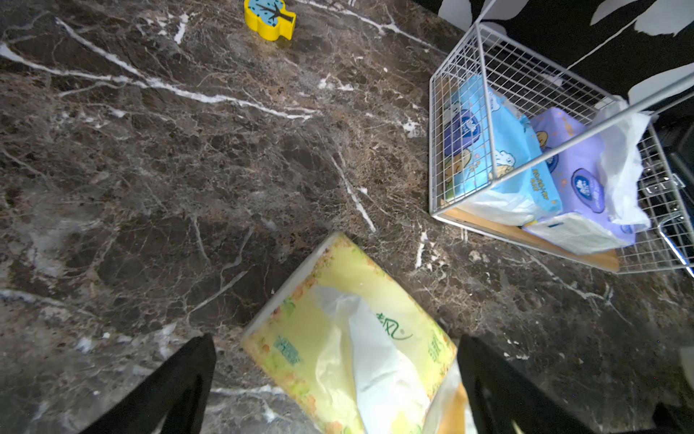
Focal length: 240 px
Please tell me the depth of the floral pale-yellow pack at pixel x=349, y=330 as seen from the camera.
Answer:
~14.5 centimetres.
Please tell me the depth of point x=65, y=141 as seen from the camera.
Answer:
~18.2 centimetres.
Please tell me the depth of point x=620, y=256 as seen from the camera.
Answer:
~35.6 centimetres.
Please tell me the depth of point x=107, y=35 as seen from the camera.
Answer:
~21.8 centimetres.
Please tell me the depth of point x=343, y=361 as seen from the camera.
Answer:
~14.0 centimetres.
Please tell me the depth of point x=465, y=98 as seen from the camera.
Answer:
~26.5 centimetres.
